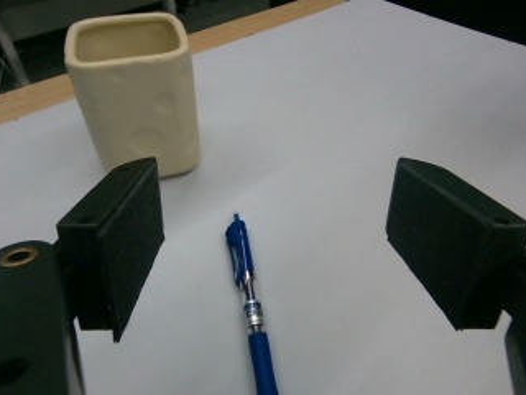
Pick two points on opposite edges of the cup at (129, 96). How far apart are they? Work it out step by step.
True span ≈ 7.9 cm
Endpoints: (79, 102), (193, 89)
Apparent span = √((193 - 79)² + (102 - 89)²) = 115 px
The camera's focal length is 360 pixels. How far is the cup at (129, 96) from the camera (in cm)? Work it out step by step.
Distance from the camera = focal length × true span / apparent span = 360 × 7.9 / 115 = 24.7 cm
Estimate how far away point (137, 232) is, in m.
0.089
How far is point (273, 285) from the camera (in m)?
0.242
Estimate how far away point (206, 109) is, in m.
0.387
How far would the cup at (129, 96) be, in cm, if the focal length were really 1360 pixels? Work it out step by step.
Distance from the camera = focal length × true span / apparent span = 1360 × 7.9 / 115 = 93.4 cm
